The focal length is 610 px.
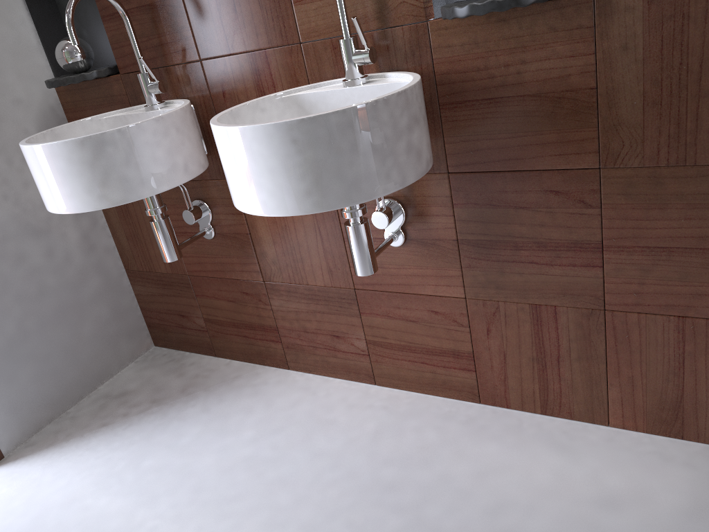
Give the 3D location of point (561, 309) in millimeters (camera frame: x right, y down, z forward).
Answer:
(461, 96, 1368)

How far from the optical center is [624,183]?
1181 mm

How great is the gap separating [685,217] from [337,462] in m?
0.95

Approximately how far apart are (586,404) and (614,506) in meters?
0.26

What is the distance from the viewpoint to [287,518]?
54.6 inches

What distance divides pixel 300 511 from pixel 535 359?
0.65 m

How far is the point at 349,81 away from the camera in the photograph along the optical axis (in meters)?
1.29

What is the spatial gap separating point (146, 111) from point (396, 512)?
46.6 inches

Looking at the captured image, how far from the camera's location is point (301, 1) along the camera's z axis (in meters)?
1.35

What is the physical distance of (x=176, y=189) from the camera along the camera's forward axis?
1822mm

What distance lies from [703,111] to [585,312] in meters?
0.47

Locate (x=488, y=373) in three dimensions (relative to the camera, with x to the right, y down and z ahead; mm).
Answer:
(339, 272, 1552)

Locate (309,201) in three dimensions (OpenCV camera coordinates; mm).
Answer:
(-79, -112, 1065)

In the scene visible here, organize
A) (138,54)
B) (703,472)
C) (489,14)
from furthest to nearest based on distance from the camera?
1. (138,54)
2. (703,472)
3. (489,14)

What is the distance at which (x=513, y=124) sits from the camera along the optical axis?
124cm

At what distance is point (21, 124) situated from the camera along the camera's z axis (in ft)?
5.95

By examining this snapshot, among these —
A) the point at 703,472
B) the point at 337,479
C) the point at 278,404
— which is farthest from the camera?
the point at 278,404

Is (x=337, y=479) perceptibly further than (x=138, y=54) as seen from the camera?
No

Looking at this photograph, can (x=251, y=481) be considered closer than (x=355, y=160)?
No

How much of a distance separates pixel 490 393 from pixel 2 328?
140 cm

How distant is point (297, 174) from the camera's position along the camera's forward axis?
1.05 meters

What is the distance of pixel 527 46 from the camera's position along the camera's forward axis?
1156 mm

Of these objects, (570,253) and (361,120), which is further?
(570,253)
